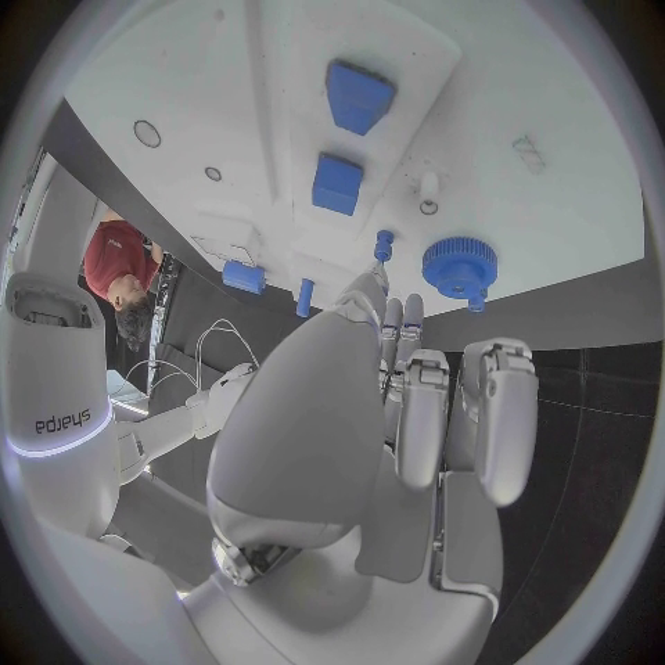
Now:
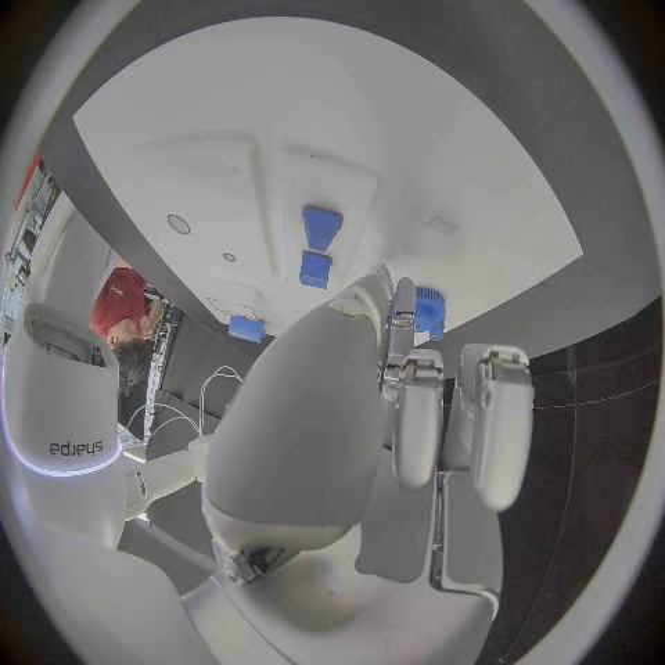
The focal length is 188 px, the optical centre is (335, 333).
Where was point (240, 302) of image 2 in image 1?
[233, 242]
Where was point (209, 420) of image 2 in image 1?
[208, 373]
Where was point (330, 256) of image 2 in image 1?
[362, 166]
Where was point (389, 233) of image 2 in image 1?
[456, 145]
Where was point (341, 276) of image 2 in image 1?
[372, 203]
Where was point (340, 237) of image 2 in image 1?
[383, 130]
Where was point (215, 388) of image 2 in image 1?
[215, 341]
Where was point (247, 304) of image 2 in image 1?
[241, 244]
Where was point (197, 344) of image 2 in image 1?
[197, 295]
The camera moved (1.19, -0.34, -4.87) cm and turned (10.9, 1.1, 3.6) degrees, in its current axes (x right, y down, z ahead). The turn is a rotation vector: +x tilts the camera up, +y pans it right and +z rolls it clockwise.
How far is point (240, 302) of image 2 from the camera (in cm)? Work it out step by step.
In image 1: (233, 242)
Lens distortion: too large to triangulate
Depth: about 21.2 cm
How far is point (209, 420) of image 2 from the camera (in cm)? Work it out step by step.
In image 1: (208, 373)
Lens distortion: too large to triangulate
Depth: about 98.5 cm
